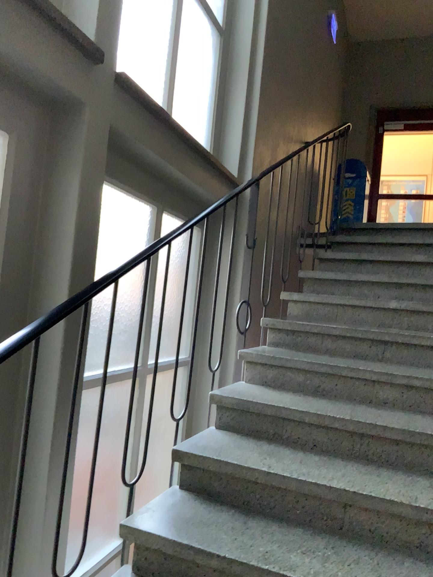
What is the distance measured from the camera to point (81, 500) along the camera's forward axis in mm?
1693

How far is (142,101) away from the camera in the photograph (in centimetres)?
193

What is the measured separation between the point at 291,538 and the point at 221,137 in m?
2.46

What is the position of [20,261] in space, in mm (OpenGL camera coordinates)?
(-635, 68, -1569)

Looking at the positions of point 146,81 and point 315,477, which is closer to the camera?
point 315,477

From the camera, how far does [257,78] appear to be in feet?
10.7

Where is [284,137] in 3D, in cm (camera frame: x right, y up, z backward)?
(60, 128, -426)

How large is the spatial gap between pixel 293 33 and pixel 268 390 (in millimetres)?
3427

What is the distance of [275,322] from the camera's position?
2.72 m

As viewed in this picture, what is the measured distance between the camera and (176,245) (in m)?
1.92

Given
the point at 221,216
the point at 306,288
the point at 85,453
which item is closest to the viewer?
the point at 85,453

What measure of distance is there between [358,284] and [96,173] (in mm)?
1941

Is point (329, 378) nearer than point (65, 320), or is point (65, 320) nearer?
point (65, 320)

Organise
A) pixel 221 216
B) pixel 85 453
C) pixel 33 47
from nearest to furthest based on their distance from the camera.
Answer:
pixel 33 47 < pixel 85 453 < pixel 221 216

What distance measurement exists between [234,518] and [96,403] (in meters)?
0.61

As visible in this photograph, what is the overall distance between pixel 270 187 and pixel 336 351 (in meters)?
0.99

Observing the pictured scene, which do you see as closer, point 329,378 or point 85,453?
point 85,453

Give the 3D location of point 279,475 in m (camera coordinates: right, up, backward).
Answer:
(0.22, -0.67, -1.66)

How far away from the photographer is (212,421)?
2.48 meters

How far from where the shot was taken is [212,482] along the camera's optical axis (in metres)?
1.77

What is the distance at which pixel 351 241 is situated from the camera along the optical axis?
373cm

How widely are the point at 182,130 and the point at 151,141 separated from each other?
1.01ft

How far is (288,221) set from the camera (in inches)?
123
